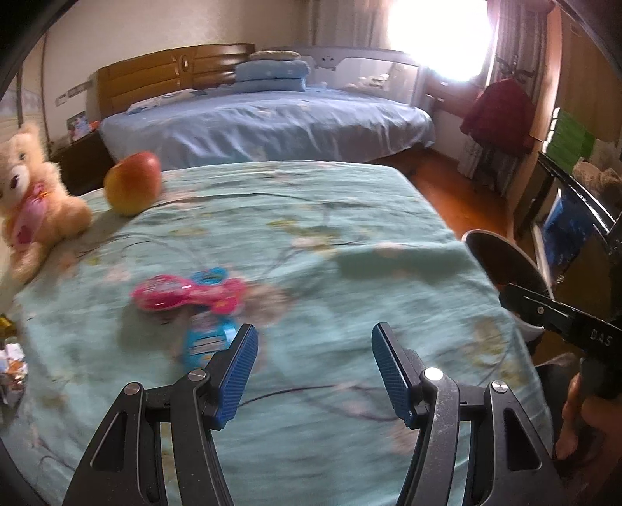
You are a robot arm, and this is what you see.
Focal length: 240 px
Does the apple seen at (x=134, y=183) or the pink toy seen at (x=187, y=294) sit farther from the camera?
The apple
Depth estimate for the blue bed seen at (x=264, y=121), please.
48.9 cm
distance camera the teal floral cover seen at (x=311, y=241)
23.8 cm
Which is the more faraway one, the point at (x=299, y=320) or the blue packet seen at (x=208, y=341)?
The point at (x=299, y=320)
